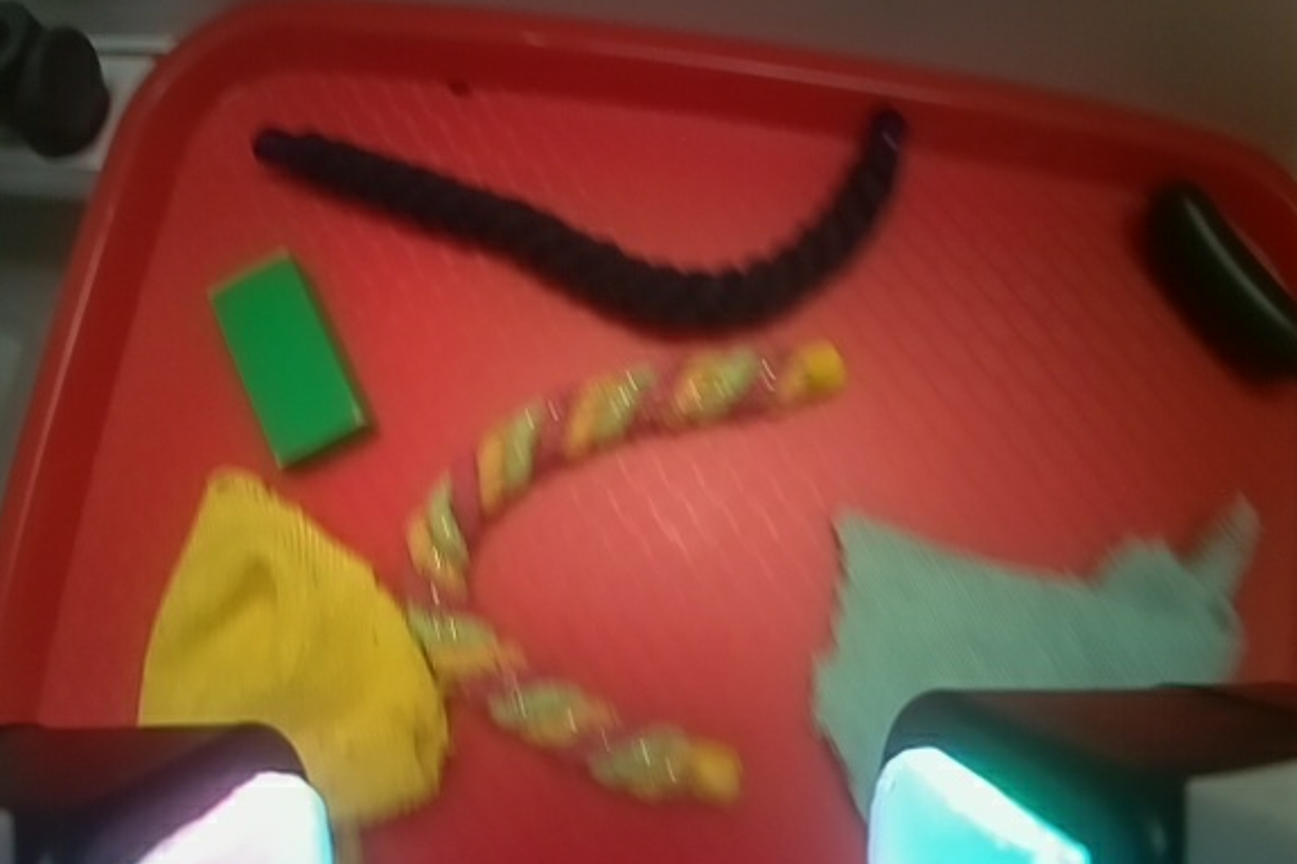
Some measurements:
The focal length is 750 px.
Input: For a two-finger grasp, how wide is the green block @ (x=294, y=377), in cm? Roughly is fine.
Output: 3 cm
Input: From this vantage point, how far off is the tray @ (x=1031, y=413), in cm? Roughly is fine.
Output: 22 cm
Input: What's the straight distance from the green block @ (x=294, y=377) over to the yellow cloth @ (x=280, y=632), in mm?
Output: 76 mm
